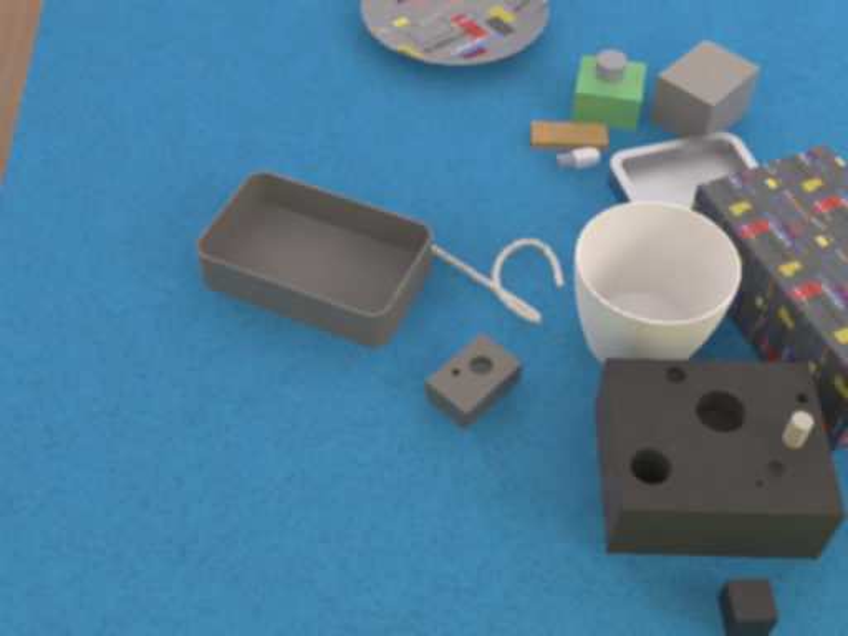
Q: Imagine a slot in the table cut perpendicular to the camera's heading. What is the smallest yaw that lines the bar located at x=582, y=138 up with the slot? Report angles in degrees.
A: 3 deg
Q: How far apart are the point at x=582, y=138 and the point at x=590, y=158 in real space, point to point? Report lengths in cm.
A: 3.0 centimeters
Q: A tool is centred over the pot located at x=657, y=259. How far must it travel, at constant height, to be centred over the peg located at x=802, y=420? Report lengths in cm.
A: 15.5 centimeters
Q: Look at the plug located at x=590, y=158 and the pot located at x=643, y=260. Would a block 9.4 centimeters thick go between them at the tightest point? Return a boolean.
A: True
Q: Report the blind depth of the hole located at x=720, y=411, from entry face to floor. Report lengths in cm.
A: 2.4 centimeters
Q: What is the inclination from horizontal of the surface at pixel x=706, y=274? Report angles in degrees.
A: 79 deg
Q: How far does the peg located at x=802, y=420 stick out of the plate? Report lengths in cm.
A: 2.3 centimeters
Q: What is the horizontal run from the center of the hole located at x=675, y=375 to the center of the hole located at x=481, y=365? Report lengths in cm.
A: 13.7 centimeters
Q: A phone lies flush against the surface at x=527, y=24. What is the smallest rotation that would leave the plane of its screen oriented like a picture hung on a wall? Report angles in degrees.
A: 64 deg
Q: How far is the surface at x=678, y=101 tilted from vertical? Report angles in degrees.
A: 0 deg
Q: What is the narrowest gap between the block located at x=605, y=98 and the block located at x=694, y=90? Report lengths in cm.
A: 1.1 centimeters
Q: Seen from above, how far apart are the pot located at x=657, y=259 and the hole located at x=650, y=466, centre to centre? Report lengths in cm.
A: 15.8 centimeters
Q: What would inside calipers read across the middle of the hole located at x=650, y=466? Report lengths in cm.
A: 2.7 centimeters
